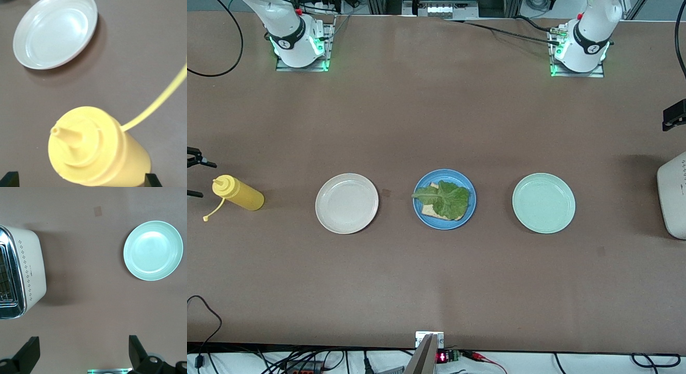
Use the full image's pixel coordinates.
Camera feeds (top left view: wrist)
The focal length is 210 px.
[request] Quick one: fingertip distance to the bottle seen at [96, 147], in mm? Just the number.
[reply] 30
